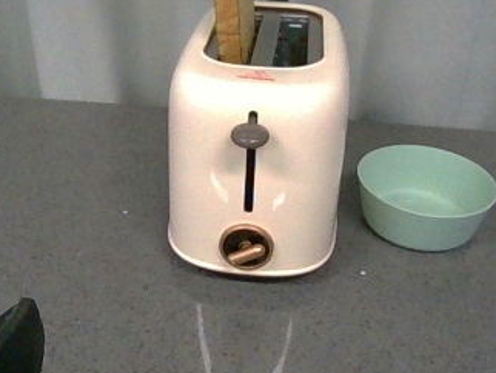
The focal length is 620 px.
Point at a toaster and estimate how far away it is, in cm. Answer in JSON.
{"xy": [256, 128], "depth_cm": 38.7}
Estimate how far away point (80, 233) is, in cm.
53.2
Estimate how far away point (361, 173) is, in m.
0.558
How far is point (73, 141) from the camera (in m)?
0.683
